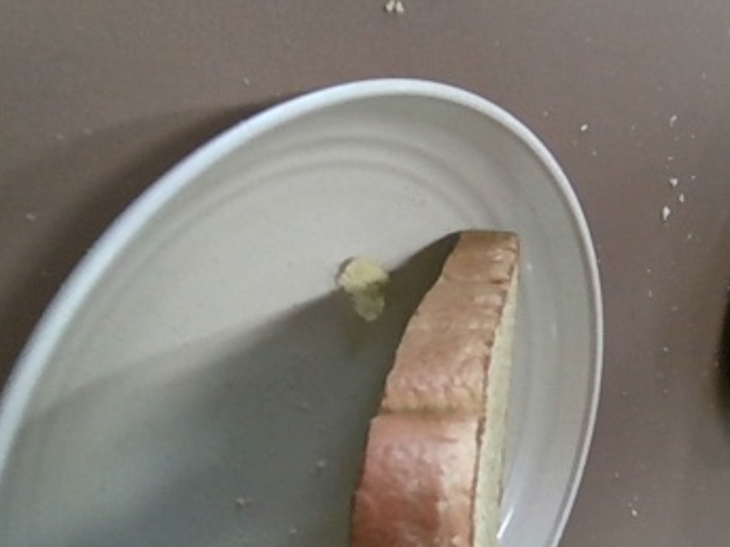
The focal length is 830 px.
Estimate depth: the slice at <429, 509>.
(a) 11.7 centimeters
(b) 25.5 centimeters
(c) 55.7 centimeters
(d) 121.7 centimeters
a
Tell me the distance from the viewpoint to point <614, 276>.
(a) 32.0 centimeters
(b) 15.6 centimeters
a
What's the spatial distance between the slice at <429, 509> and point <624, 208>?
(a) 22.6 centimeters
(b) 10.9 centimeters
a
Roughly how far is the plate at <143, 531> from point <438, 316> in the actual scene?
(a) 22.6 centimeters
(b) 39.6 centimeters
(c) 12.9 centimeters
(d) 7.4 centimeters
d
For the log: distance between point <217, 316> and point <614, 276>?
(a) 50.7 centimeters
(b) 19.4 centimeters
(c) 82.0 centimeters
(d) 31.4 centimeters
b
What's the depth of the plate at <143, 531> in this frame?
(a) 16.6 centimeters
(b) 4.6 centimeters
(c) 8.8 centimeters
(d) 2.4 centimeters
a
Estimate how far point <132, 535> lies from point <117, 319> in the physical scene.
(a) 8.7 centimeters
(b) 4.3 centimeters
b
